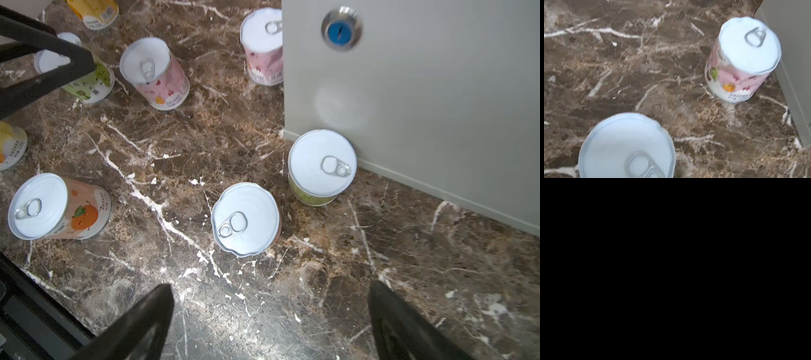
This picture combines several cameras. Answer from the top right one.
The estimated width of the pink tin @ (744,60) is 0.068 meters.
